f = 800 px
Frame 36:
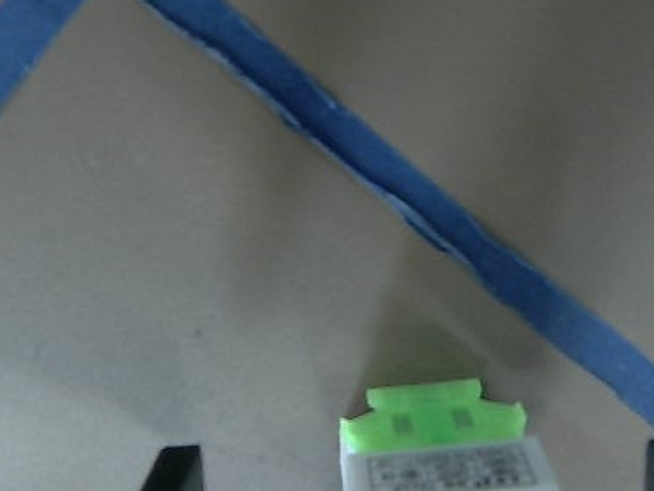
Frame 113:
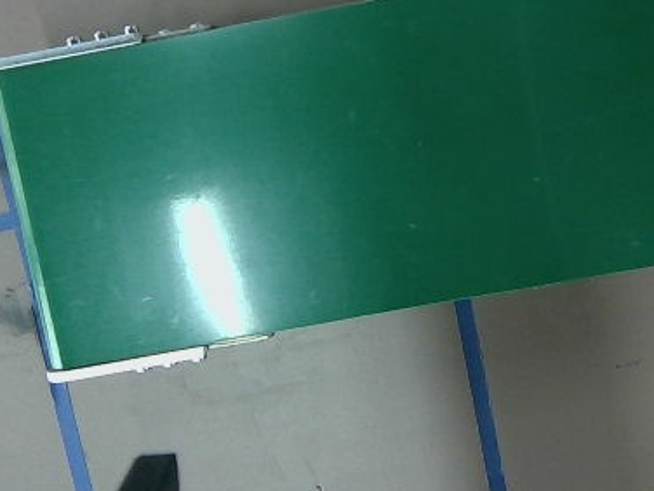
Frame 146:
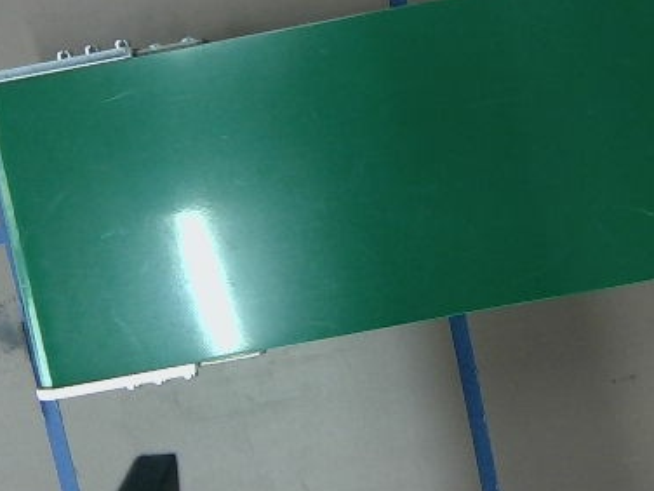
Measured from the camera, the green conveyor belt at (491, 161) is 38.0cm away.
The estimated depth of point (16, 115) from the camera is 38.6cm.
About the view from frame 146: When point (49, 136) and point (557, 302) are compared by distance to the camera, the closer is point (49, 136).
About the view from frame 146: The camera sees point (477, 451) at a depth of 47.6cm.
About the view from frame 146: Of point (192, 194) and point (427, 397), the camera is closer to point (192, 194).
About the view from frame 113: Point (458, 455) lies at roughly 48.3cm from the camera.
